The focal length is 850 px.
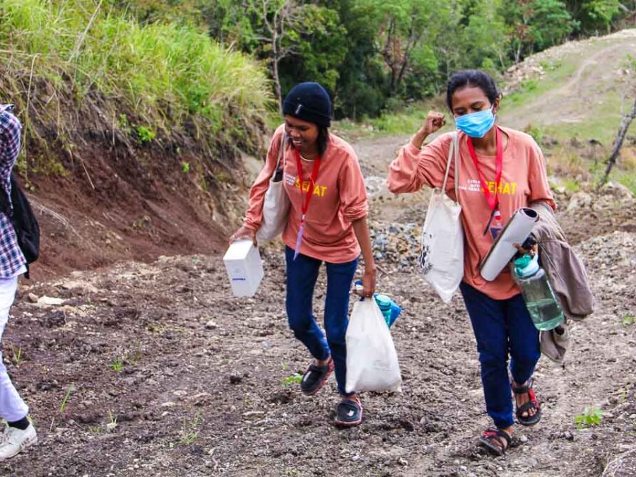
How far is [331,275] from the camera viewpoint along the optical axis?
4.70 metres

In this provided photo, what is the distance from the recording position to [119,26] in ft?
36.0

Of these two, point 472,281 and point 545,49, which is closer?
point 472,281

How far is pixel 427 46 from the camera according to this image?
3570 centimetres

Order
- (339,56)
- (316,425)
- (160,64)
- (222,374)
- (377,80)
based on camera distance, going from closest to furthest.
1. (316,425)
2. (222,374)
3. (160,64)
4. (339,56)
5. (377,80)

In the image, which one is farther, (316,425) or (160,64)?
(160,64)

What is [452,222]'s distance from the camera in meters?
4.09

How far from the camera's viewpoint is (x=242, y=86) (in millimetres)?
12819

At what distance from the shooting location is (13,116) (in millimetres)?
3801

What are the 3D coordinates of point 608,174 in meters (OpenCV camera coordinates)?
(7.05, -1.56, 20.47)

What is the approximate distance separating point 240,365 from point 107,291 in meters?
2.09

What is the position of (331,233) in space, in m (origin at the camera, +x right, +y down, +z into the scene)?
(0.08, -0.03, 4.62)

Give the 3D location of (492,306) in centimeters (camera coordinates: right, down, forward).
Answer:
(86, 34, 418)

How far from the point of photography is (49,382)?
5.60 metres

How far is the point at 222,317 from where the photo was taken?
7.88 m

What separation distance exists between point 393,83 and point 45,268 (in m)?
29.8

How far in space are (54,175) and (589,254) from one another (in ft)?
22.0

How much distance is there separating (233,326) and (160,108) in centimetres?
443

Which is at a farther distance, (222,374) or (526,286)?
(222,374)

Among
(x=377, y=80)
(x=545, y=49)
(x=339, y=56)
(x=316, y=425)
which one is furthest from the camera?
(x=545, y=49)

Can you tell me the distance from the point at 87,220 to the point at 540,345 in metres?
5.97

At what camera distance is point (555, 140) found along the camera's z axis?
27598 millimetres

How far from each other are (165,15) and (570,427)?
11812mm
